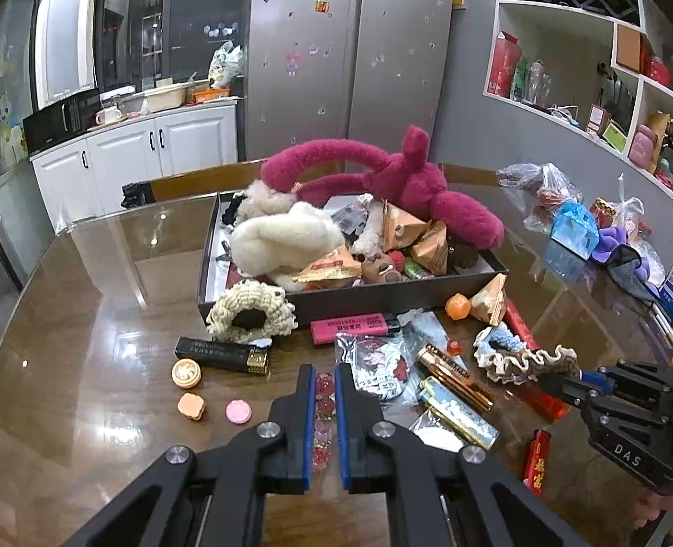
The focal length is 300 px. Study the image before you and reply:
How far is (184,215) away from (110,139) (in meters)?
1.390

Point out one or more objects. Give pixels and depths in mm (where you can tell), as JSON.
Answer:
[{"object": "white fluffy plush", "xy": [285, 239], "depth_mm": 241}, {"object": "cream knitted scrunchie", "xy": [250, 314], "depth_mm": 226}, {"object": "dark cardboard tray", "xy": [381, 301], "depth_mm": 260}, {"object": "glossy brown glass-topped table", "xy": [94, 339]}, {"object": "large magenta plush toy", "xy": [405, 186], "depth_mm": 311}]

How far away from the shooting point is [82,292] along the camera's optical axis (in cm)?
26.0

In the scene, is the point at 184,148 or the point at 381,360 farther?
the point at 184,148

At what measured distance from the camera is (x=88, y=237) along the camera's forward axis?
1.142 feet

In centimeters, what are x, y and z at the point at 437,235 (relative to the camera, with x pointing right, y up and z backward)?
(10.7, 4.1, -29.8)

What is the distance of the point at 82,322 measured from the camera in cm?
22.7

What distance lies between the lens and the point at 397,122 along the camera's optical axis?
125.3 centimetres

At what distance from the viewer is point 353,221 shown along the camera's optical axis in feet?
1.196

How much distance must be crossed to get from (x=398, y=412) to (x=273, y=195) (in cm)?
23.8

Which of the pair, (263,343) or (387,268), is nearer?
(263,343)

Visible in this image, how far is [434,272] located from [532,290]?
17.3 cm

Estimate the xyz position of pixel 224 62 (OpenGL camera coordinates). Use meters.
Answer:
(-0.593, 1.178, -1.230)

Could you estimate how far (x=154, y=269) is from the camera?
30.4 centimetres

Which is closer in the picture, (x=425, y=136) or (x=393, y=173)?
(x=425, y=136)

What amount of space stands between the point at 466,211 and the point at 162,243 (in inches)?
14.69

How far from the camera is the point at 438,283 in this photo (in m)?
0.265

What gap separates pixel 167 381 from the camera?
7.82 inches
